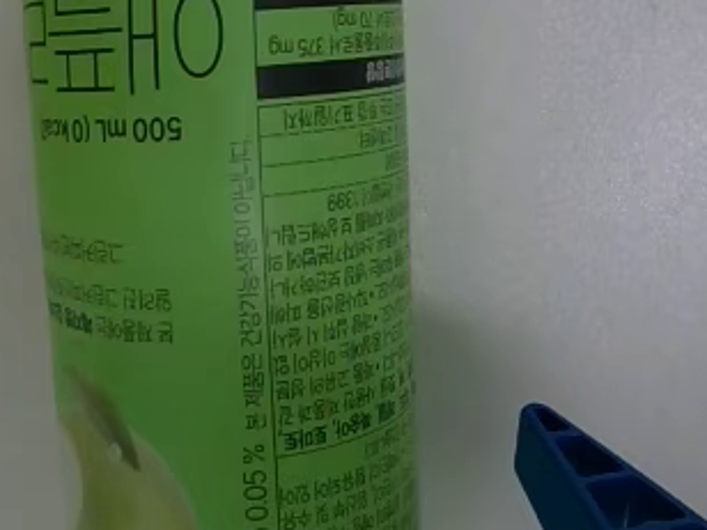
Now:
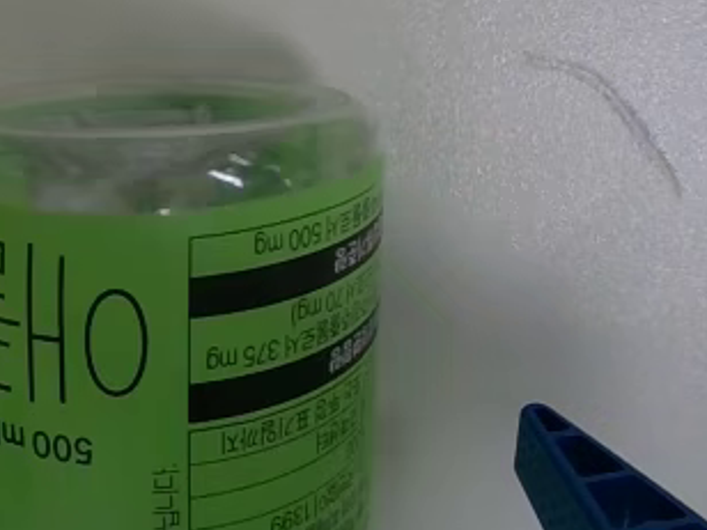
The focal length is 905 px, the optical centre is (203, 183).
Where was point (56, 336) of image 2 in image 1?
[151, 33]
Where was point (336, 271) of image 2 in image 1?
out of view
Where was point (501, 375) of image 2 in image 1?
[518, 179]
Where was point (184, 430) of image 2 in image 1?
[254, 105]
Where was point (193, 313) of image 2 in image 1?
[257, 6]
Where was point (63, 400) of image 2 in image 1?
[157, 87]
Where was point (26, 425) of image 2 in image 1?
[127, 116]
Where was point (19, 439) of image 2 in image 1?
[121, 130]
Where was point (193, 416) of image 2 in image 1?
[261, 93]
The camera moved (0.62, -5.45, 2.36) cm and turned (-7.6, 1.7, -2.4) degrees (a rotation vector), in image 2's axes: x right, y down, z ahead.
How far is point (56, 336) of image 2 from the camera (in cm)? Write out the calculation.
Match in image 1: (151, 33)
Lens distortion: small
With the camera's turn undone = (151, 33) rotated by (7.6, -1.7, 2.4) degrees = (131, -97)
Parallax in y = -97 - 336 = -433 px
Pixels from centre = -97 - 183 = -280 px
Depth = (focal length · move down - pixels from centre · move ahead) / parallax = (905 · (-5.45) - (-280) · 2.36) / (-433) = (-4932.25 - (-660.8)) / (-433) = -4271.45 / (-433) = 9.9 cm
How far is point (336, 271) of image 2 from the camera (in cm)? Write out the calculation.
Match in image 1: out of view, so can't triangulate
Depth ≈ 10.5 cm
